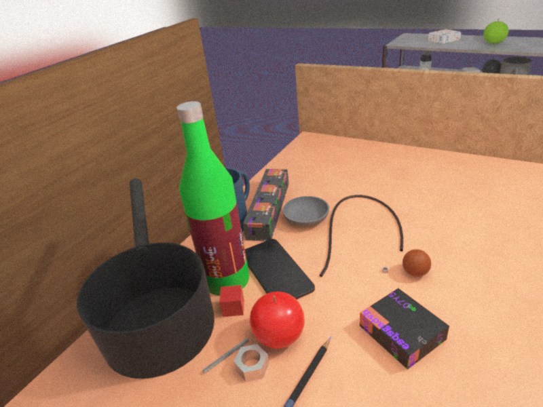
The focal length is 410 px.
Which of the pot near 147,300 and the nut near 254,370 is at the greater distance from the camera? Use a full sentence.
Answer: Between the pot near 147,300 and the nut near 254,370, the one lying at greater depth is the pot.
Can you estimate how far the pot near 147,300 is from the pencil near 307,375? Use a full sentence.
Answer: The direct distance between the pencil near 307,375 and the pot near 147,300 works out to 28.7 centimetres.
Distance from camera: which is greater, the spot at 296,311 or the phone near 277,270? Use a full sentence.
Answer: Out of the spot at 296,311 and the phone near 277,270, the one further from the camera is the phone near 277,270.
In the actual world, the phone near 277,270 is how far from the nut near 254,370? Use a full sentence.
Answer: A string stretched from the phone near 277,270 to the nut near 254,370 would measure 19.3 centimetres.
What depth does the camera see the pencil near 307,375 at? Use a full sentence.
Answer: From the viewpoint of this photo, the pencil near 307,375 is 51.5 centimetres away.
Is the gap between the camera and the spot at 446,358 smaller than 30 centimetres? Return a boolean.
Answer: false
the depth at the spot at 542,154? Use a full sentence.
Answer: The spot at 542,154 appears at a camera distance of 87.8 centimetres.
